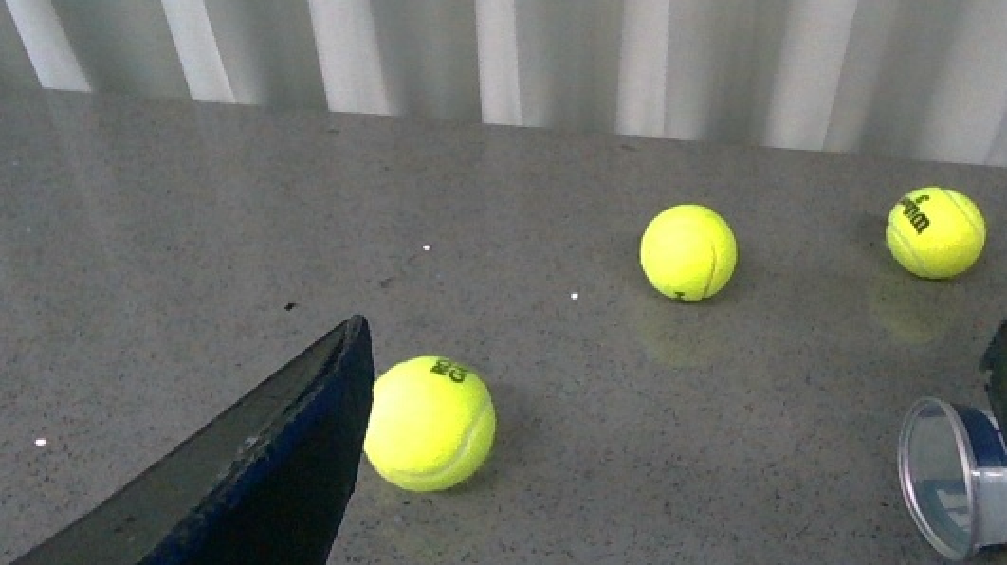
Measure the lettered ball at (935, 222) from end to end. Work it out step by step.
Physical span ~ 6.7 cm
Opposite edges: (935, 186), (935, 277)
Span in pixels = 277 - 186 = 91 px
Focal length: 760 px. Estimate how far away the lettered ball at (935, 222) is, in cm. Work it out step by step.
Distance from the camera = focal length * physical span / span in pixels = 760 * 6.7 / 91 = 56.0 cm
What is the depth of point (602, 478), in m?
0.404
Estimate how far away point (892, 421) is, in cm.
44.9
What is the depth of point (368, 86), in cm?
73.4
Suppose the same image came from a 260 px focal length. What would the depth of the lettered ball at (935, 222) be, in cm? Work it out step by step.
Distance from the camera = focal length * physical span / span in pixels = 260 * 6.7 / 91 = 19.1 cm
